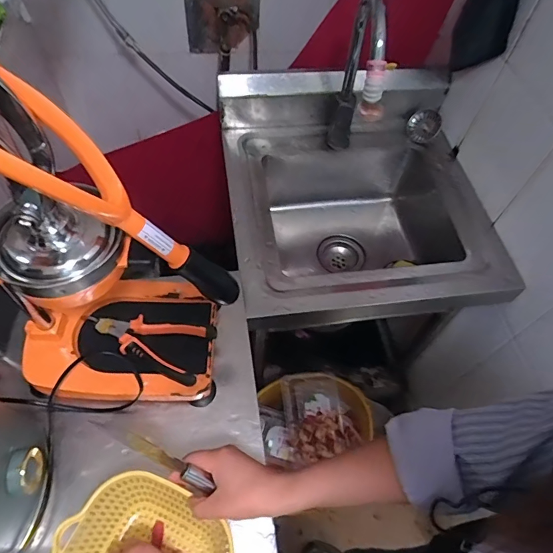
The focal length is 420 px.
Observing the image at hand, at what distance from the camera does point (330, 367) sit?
133.7cm

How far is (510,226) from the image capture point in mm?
750

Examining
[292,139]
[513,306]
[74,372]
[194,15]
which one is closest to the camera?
[74,372]

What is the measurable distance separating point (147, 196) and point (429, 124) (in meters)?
0.74

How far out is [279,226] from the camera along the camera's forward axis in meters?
1.00

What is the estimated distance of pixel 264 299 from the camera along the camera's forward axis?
0.70m

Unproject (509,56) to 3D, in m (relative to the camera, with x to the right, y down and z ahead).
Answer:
(0.396, -0.375, 0.709)

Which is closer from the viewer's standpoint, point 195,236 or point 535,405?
point 535,405

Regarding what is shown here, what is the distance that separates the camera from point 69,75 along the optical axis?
4.165 feet

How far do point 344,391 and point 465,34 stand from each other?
0.84 meters

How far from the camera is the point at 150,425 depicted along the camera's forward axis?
56.6cm

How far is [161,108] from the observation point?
139.1 centimetres

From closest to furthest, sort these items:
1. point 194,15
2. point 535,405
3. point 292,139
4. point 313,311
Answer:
1. point 535,405
2. point 313,311
3. point 292,139
4. point 194,15

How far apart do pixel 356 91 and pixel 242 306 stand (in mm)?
543

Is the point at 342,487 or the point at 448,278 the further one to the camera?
the point at 448,278

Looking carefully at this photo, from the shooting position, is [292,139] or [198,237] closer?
[292,139]

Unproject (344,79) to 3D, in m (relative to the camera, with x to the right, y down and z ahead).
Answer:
(0.138, -0.397, 0.840)

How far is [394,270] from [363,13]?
416 mm

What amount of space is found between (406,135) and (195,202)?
22.36 inches

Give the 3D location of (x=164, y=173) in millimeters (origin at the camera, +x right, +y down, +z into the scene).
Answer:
(-292, -268, 1088)

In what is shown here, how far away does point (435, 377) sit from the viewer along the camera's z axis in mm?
1106

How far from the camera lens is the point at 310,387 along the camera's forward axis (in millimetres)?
1089

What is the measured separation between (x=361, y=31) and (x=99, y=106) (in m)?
1.03
